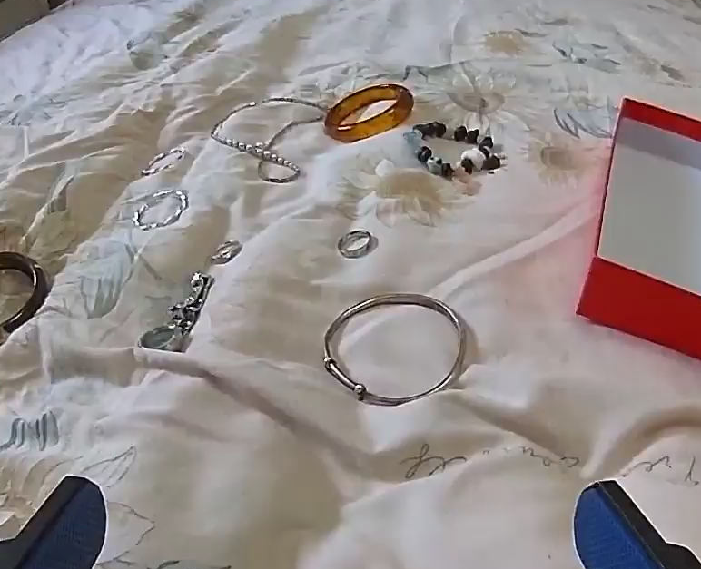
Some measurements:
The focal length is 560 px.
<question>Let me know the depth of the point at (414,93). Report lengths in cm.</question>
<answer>46.6 centimeters</answer>
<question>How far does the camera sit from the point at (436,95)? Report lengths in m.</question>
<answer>0.460 meters</answer>
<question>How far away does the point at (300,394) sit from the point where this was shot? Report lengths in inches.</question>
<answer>9.3 inches</answer>
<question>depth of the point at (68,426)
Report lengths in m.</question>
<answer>0.220 meters</answer>
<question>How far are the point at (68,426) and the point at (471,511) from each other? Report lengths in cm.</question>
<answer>17.3 centimeters</answer>
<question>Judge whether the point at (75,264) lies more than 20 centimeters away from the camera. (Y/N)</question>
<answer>Y</answer>
